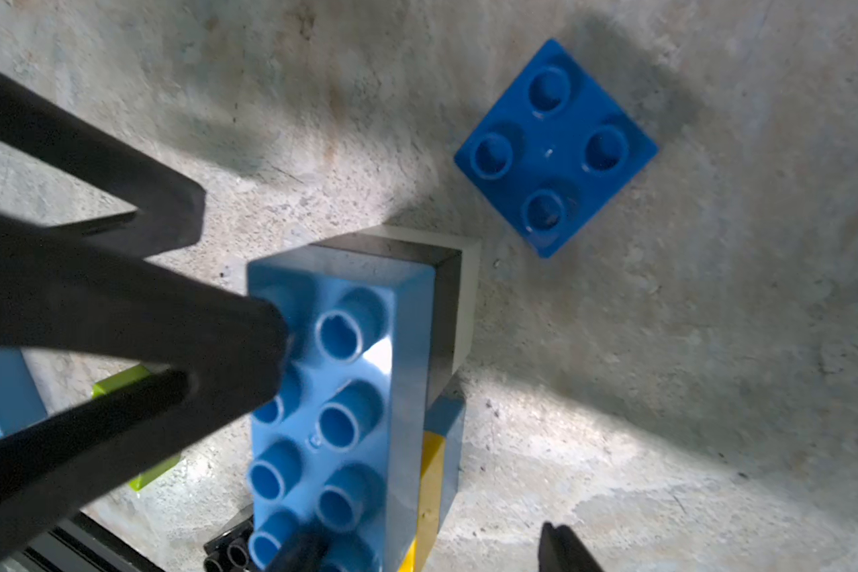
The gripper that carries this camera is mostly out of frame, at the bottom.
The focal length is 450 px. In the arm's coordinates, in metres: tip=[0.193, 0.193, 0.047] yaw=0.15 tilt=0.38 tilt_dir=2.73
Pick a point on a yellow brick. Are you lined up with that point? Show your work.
Yellow brick: pixel (434, 465)
Where the gripper would land: (471, 438)
Offset right in the picture ≈ -0.005 m
Offset up in the picture ≈ 0.003 m
Picture right, in the arm's axes = (cos(yaw), sin(yaw)) = (cos(0.15), sin(0.15)) = (0.989, 0.149)
Picture up, in the arm's axes = (-sin(yaw), cos(yaw)) = (-0.149, 0.989)
Move = offset right × picture right + offset up × picture up = -0.005 × (0.989, 0.149) + 0.003 × (-0.149, 0.989) = (-0.005, 0.002) m
Goal = tip + move = (0.193, 0.193) + (-0.005, 0.002) = (0.188, 0.195) m
Length of the move = √((-0.005)² + 0.002²) = 0.005 m
Lined up (within 0.02 m)? 0.005 < 0.02, so yes
